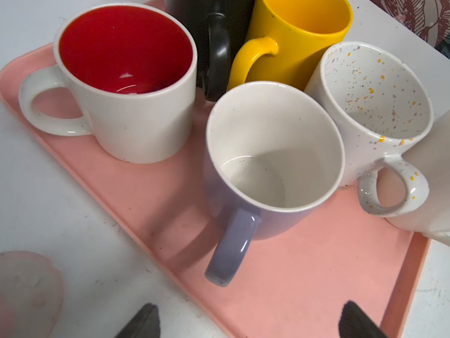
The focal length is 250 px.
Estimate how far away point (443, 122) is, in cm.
17.9
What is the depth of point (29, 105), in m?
0.161
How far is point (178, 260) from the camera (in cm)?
19.0
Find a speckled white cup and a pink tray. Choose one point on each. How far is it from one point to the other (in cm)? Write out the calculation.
Speckled white cup: at (369, 91), depth ≈ 22.7 cm
Pink tray: at (344, 256), depth ≈ 22.1 cm
Gap in the image plane ≈ 14.0 cm
Depth gap = 22.7 - 22.1 = 0.6 cm
Distance = √(gap in the image plane² + depth gap²) = √(14.0² + 0.6²) = 14.0 cm
